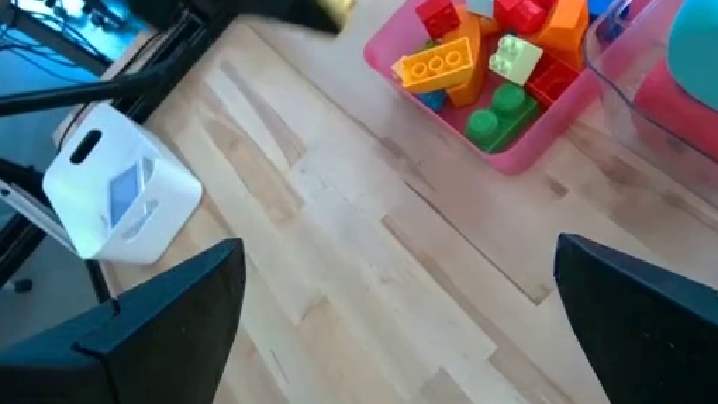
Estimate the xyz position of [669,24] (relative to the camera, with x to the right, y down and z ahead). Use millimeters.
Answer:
(259, -148, 368)

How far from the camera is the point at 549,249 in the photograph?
14.34 inches

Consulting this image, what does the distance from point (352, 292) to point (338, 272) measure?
2.6cm

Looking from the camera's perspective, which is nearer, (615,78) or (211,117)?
(615,78)

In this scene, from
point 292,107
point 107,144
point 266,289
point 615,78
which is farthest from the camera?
point 107,144

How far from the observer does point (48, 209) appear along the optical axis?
0.640 metres

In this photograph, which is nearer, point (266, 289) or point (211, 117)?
point (266, 289)

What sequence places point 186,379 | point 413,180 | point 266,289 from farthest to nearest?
point 266,289, point 413,180, point 186,379

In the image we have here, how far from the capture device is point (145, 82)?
0.652 m

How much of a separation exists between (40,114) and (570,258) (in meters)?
0.793

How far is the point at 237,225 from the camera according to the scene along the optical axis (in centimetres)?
53.1

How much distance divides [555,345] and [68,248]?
0.650m

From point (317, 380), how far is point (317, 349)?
2.7cm

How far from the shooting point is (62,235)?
0.630 meters

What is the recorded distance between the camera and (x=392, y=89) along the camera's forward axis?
19.25 inches

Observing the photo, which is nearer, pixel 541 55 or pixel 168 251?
pixel 541 55

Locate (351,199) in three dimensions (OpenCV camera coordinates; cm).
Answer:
(-0.8, -0.3, 46.9)

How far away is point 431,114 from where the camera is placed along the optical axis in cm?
42.3

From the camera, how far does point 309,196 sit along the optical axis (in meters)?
0.497

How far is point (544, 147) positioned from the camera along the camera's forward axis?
1.249 feet

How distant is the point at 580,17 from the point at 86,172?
2.012ft

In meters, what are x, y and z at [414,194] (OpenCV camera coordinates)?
(0.053, -0.007, 0.436)

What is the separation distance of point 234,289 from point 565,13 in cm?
35.5
